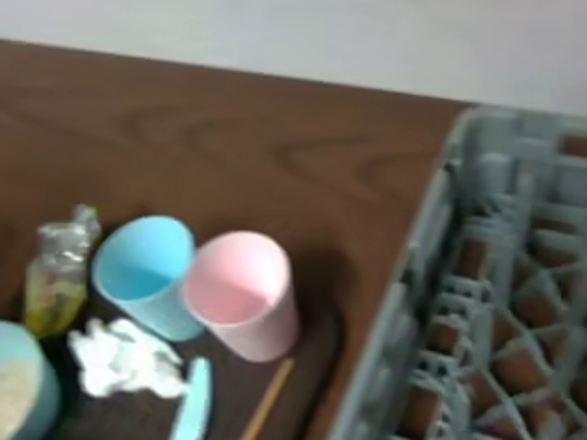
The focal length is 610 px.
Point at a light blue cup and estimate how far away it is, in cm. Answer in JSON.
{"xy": [143, 258], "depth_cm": 46.9}
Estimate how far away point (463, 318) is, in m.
0.45
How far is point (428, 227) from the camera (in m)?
0.40
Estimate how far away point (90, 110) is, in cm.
68.7
